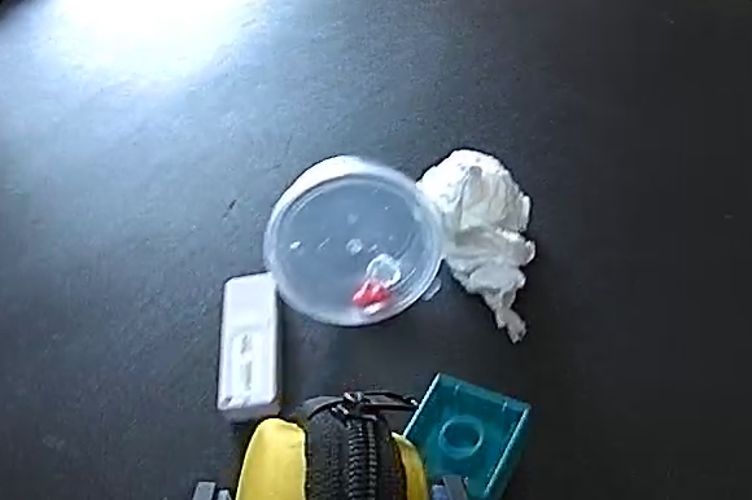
The lid seen at (355, 246) has a width of 2.3 inches.
